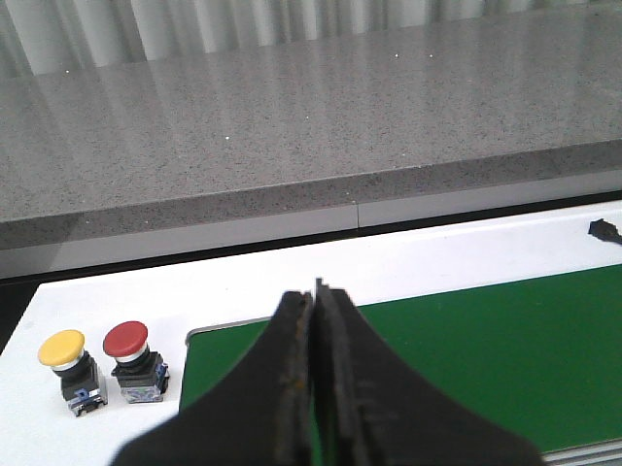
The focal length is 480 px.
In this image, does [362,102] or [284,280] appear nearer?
[284,280]

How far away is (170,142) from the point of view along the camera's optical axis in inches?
27.68

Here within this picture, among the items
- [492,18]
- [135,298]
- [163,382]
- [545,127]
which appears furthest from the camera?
[492,18]

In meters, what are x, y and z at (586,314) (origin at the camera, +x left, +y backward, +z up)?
(-0.223, -0.391, -0.084)

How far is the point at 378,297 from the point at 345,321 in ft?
1.459

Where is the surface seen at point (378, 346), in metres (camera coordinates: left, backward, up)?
(-0.012, -0.082, -0.023)

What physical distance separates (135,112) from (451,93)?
1.731ft

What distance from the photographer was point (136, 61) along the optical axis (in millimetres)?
1115

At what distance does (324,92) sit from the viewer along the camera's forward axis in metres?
0.806

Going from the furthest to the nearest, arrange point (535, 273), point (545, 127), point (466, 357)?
point (545, 127) → point (535, 273) → point (466, 357)

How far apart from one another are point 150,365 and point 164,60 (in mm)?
836

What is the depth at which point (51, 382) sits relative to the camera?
0.484 meters

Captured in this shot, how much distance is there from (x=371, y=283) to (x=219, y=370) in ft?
0.715

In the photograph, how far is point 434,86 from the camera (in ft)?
2.526

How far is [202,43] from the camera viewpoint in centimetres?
109.5

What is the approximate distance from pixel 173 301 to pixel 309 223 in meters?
0.189

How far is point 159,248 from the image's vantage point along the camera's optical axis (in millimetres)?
613

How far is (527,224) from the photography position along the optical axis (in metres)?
0.602

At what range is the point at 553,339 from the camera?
375 millimetres

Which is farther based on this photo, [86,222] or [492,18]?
[492,18]

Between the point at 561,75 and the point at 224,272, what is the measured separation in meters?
0.595

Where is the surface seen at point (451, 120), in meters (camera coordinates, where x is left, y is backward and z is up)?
(-0.191, -0.656, 0.124)

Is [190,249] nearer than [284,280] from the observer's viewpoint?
No
